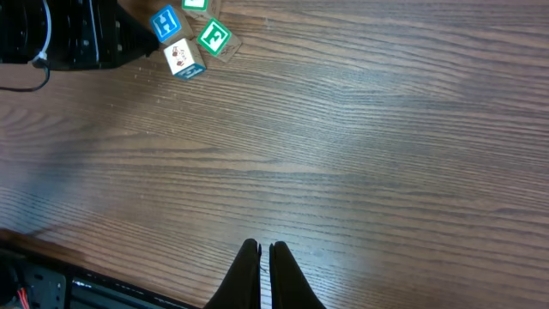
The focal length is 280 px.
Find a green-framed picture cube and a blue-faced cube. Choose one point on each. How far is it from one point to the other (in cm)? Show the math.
Green-framed picture cube: at (218, 39), depth ≈ 28.9 cm
Blue-faced cube: at (170, 25), depth ≈ 30.0 cm
Difference across the image ≈ 5.8 cm
Depth difference = 30.0 - 28.9 = 1.1 cm
Distance = √(difference across the image² + depth difference²) = √(5.8² + 1.1²) = 5.9 cm
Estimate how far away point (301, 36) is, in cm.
29.9
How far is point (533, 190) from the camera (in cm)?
25.7
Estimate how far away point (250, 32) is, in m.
0.312
